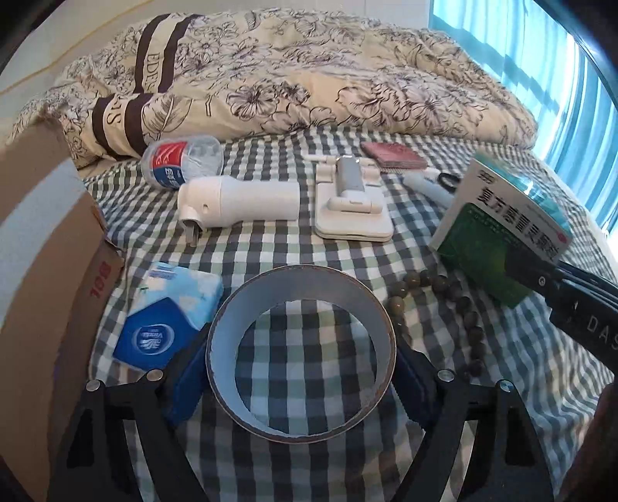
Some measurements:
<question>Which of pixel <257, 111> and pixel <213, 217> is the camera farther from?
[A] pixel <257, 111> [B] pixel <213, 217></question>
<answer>[A] pixel <257, 111></answer>
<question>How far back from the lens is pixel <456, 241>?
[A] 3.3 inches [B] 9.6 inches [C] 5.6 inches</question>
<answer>[C] 5.6 inches</answer>
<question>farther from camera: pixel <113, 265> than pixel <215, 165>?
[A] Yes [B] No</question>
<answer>[B] No</answer>
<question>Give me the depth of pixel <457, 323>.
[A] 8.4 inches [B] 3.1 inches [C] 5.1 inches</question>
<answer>[C] 5.1 inches</answer>
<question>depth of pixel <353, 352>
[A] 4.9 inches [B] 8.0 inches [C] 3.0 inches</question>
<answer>[A] 4.9 inches</answer>
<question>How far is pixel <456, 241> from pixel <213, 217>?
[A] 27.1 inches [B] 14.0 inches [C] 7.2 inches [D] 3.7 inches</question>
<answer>[C] 7.2 inches</answer>
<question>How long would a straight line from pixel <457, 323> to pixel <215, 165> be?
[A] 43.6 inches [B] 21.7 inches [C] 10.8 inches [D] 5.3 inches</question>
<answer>[C] 10.8 inches</answer>
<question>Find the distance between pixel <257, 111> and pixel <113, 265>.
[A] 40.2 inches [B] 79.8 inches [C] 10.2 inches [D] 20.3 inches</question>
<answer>[C] 10.2 inches</answer>
